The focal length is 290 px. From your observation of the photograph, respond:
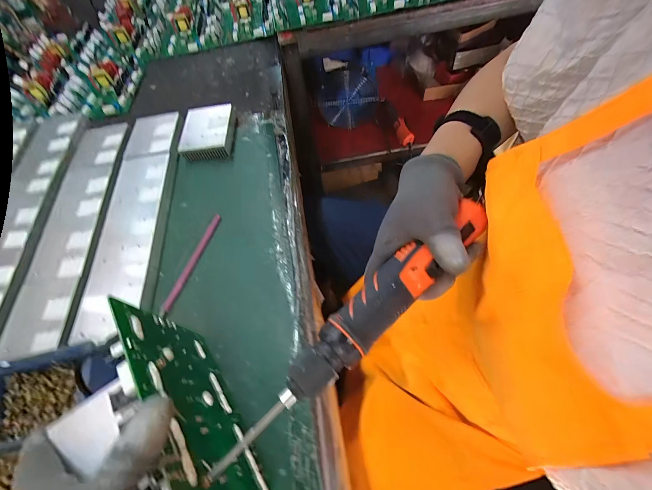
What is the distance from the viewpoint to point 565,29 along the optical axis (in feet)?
0.832

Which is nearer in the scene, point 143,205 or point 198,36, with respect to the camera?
point 143,205

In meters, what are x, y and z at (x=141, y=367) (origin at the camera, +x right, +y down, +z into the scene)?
(-0.140, 0.092, 0.222)

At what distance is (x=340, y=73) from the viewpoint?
2.915 feet

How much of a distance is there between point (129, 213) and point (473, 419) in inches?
22.25

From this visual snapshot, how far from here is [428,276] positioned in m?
0.238

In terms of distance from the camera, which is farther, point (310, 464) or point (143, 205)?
point (143, 205)

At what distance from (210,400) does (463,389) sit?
303mm

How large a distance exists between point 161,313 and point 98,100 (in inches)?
21.76

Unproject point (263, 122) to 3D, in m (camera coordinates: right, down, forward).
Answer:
(-0.118, -0.231, 0.557)

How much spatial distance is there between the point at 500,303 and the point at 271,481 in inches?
11.06

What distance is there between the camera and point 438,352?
1.302 feet

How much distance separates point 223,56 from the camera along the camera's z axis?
26.61 inches

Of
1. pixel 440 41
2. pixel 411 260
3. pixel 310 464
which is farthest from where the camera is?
pixel 440 41

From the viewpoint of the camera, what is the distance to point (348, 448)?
0.405 m

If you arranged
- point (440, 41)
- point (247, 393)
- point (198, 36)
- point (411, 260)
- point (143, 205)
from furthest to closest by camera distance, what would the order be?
point (440, 41)
point (198, 36)
point (143, 205)
point (247, 393)
point (411, 260)

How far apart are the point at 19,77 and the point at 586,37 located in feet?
3.524

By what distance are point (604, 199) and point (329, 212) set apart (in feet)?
1.402

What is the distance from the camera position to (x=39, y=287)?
418 millimetres

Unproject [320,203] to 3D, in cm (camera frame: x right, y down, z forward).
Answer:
(-1.1, -8.4, 60.1)

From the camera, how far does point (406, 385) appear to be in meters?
0.428

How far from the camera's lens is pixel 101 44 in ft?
2.477

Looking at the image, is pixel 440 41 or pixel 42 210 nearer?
pixel 42 210
